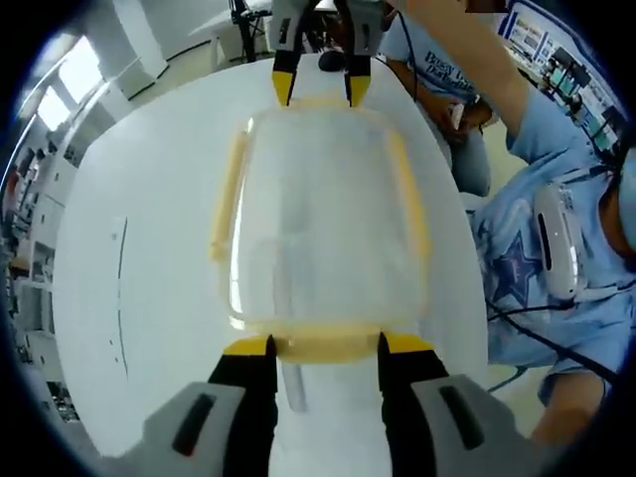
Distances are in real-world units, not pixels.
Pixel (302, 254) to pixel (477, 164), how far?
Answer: I'd say 68.3 centimeters.
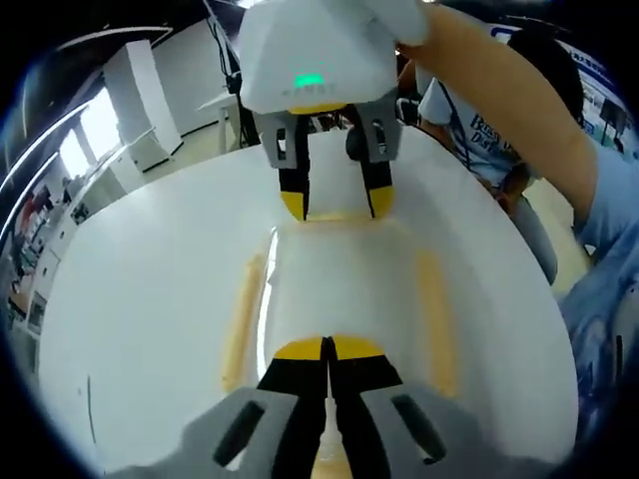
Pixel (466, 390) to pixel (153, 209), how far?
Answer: I'd say 49.7 centimeters.
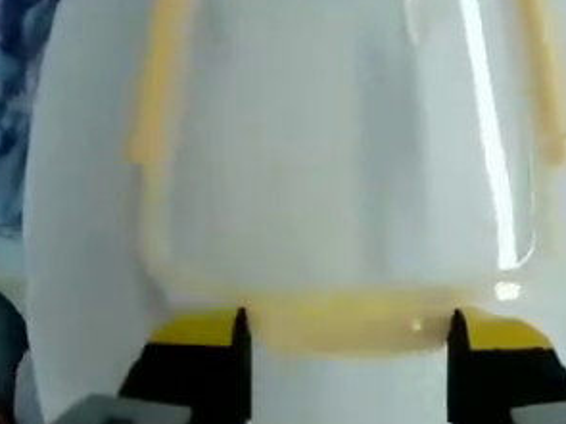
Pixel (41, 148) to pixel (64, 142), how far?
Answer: I'd say 2.0 centimeters.
